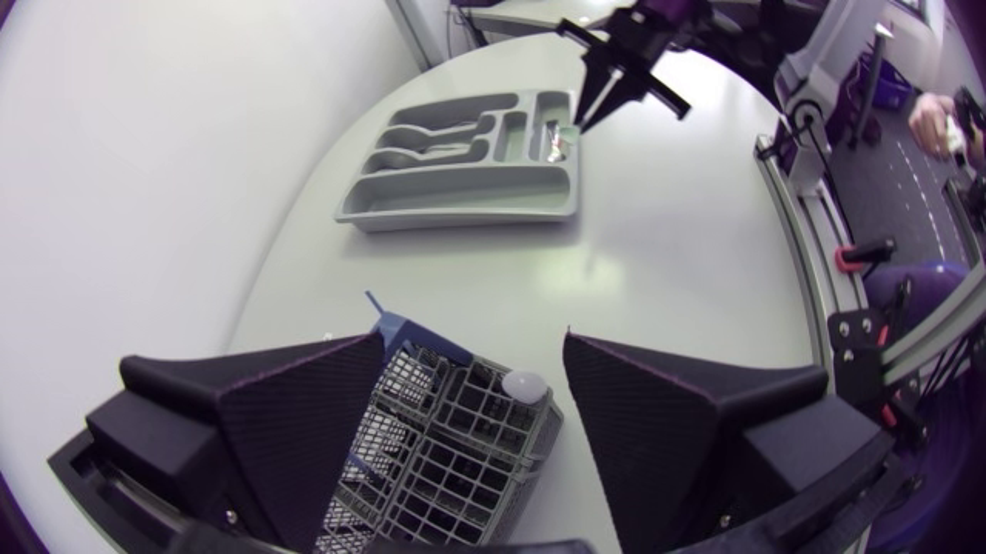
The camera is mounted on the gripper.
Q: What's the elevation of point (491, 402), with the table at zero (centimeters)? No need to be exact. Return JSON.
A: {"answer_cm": 11}
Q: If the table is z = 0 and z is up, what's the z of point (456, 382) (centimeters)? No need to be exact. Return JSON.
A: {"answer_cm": 12}
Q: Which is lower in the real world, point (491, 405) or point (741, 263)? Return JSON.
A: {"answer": "point (741, 263)"}
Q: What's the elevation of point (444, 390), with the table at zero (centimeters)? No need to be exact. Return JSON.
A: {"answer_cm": 12}
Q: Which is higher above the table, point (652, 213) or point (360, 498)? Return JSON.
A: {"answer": "point (360, 498)"}
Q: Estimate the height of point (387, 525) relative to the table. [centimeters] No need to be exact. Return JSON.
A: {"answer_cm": 12}
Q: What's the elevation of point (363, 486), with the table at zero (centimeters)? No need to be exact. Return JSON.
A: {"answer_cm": 12}
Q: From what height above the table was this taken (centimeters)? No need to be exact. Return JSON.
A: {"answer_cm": 35}
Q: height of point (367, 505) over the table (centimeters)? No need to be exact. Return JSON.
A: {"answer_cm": 12}
